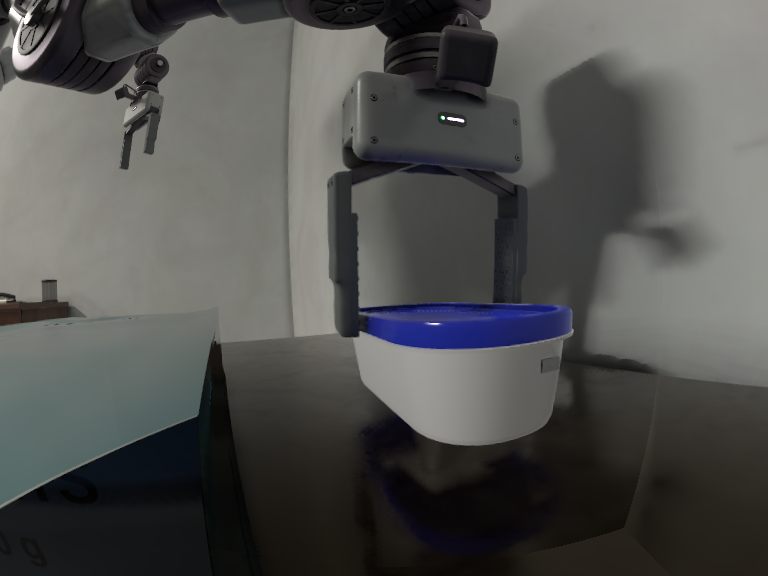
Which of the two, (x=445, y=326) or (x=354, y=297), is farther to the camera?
(x=354, y=297)

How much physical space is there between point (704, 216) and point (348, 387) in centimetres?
28.3

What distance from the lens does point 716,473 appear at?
0.07 m

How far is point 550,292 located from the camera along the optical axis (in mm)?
303

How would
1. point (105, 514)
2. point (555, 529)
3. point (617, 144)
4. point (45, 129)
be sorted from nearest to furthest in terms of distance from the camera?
point (105, 514) → point (555, 529) → point (617, 144) → point (45, 129)

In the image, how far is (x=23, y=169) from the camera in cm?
105.0

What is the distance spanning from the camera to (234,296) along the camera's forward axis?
1529mm

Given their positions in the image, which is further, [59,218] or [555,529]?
[59,218]

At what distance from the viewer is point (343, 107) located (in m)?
0.20

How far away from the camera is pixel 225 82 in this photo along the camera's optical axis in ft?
4.93

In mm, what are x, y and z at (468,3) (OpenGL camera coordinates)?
(53, 179, -169)

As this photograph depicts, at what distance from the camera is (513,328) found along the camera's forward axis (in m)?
0.13

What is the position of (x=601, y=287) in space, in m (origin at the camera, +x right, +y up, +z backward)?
(0.176, 0.000, -0.251)

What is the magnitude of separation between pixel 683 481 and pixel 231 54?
216.1 cm

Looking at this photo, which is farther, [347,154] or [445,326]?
[347,154]

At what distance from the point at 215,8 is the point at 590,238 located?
1.048ft

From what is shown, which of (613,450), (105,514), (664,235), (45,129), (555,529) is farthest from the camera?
(45,129)

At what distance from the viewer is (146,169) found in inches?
53.33

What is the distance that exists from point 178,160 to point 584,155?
5.610ft

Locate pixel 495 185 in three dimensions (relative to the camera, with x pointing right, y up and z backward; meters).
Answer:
(0.073, 0.067, -0.219)

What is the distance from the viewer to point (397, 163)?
0.642 feet

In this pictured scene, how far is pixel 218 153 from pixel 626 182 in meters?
1.71

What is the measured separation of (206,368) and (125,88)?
0.84m
